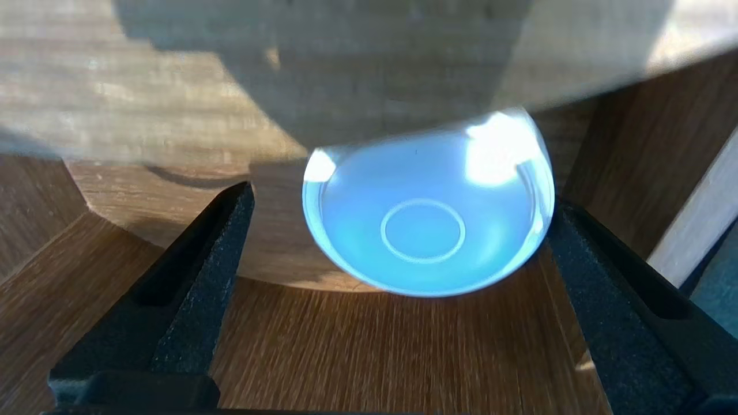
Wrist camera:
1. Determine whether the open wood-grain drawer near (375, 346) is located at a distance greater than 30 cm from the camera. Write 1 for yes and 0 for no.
0
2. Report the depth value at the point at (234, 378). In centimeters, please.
About 18.7 cm.
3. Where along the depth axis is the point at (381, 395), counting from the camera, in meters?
About 0.173 m.
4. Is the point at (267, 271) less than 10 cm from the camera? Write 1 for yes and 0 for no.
0
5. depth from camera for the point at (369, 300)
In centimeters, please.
About 22.0 cm.
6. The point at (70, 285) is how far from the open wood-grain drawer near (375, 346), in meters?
About 0.158 m.
